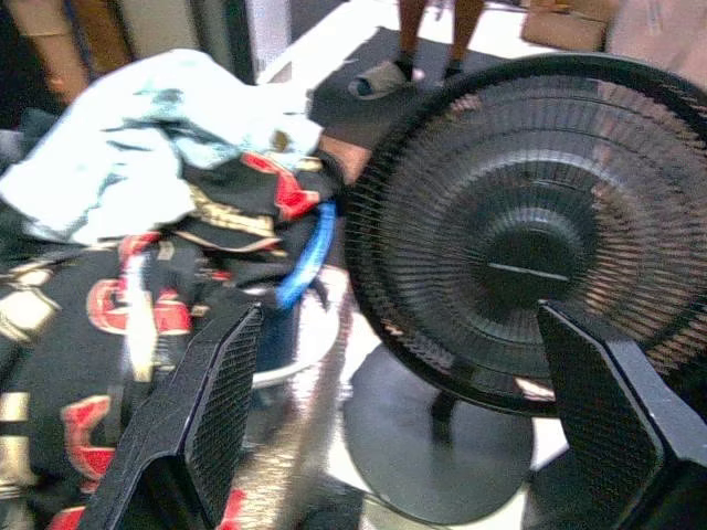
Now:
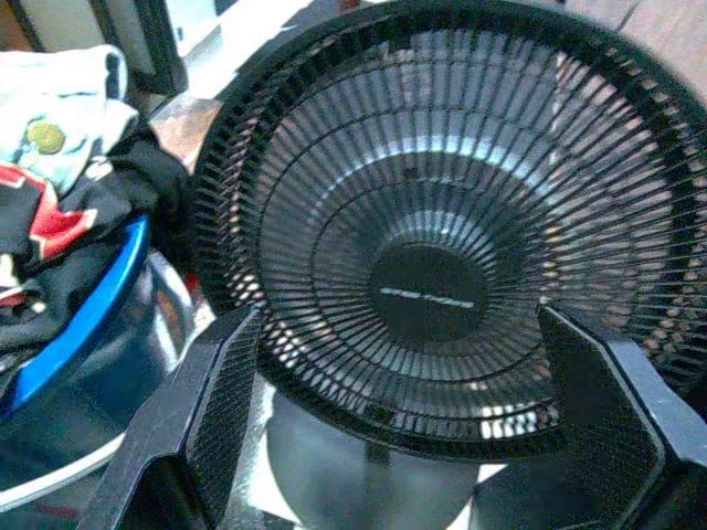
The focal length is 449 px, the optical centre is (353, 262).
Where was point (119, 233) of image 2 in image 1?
[318, 211]
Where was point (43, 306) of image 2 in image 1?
[283, 253]
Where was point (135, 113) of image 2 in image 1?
[320, 128]
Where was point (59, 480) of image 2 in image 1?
[282, 375]
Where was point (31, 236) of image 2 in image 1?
[277, 205]
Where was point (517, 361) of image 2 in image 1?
hidden
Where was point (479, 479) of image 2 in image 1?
[528, 467]
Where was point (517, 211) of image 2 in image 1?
[604, 207]
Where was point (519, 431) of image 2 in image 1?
hidden
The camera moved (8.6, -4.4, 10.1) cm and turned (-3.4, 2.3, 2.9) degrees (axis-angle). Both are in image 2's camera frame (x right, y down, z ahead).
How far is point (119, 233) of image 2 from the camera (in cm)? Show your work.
In image 1: (318, 211)
Lens distortion: small
Corrected for the turn = (318, 211) rotated by (3.4, -2.3, -2.9) degrees = (296, 186)
Disparity in x = 296 - 119 = 177 px
Pixels from centre = 296 - 353 = -57 px
Depth = (focal length * move right - pixels from centre * move ahead) / disparity = (449 * 8.6 - (-57) * 10.1) / 177 = (3861.4 - (-575.7)) / 177 = 4437.1 / 177 = 25.1 cm
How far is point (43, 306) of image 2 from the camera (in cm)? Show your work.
In image 1: (283, 253)
Lens distortion: small
Corrected for the turn = (283, 253) rotated by (3.4, -2.3, -2.9) degrees = (263, 230)
Disparity in x = 263 - 43 = 220 px
Pixels from centre = 263 - 353 = -90 px
Depth = (focal length * move right - pixels from centre * move ahead) / disparity = (449 * 8.6 - (-90) * 10.1) / 220 = (3861.4 - (-909)) / 220 = 4770.4 / 220 = 21.7 cm
